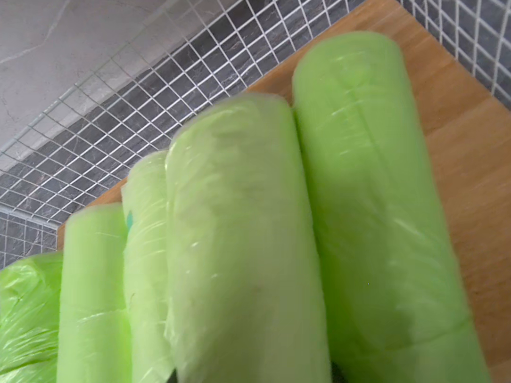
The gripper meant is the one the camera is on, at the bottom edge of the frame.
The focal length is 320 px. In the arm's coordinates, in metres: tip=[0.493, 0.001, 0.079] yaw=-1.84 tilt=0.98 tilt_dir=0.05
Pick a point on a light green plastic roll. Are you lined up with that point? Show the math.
Light green plastic roll: pixel (248, 255)
Spot straight below the gripper: (264, 375)
Offset right in the image ≈ 0.011 m (measured in the arm's xy plane; from this camera angle, the point appears left of the landing spot)
Offset up in the image ≈ 0.025 m
Image right, in the arm's axes = (cos(yaw), sin(yaw)) = (cos(-1.84), sin(-1.84)) = (-0.266, -0.964)
Image up, in the arm's axes = (-sin(yaw), cos(yaw)) = (0.964, -0.266)
Move = offset right × image right + offset up × image up = 0.011 × (-0.266, -0.964) + 0.025 × (0.964, -0.266) = (0.021, -0.017) m
Goal = tip + move = (0.493, 0.001) + (0.021, -0.017) = (0.514, -0.016) m
Distance to move = √(0.021² + (-0.017)²) = 0.027 m
Lined up (within 0.02 m)? 0.027 ≥ 0.02, so no
